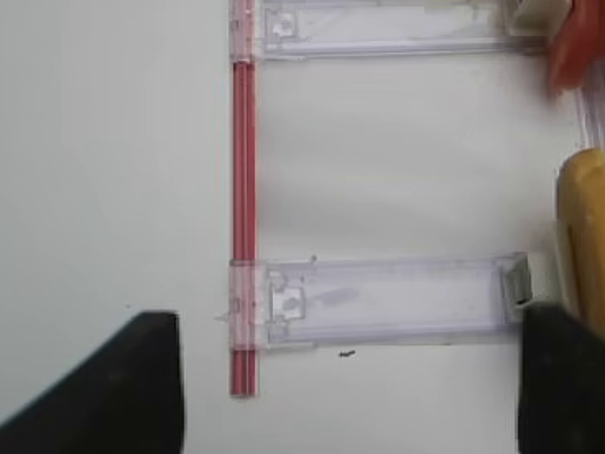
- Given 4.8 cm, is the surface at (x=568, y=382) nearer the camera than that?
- no
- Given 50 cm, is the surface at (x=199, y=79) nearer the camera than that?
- yes
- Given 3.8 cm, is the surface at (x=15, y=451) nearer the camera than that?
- no
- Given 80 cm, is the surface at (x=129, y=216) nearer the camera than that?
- yes
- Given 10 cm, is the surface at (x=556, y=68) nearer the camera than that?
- no
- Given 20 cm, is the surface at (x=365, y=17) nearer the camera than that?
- no
